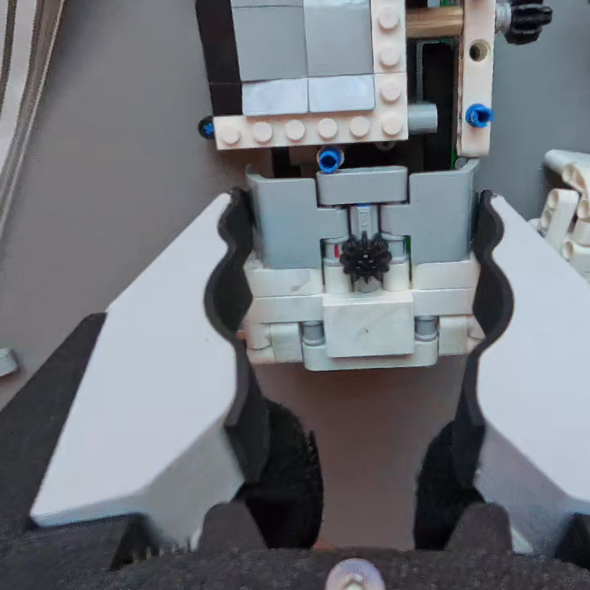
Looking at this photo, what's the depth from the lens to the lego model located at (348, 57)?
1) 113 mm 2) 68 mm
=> 1)
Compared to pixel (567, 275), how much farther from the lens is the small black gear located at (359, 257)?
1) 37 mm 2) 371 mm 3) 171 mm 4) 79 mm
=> 1)
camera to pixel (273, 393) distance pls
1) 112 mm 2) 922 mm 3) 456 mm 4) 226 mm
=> 4)
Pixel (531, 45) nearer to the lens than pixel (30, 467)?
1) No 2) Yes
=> 1)
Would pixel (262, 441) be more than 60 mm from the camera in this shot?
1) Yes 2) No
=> 1)
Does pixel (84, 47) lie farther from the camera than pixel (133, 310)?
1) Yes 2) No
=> 1)
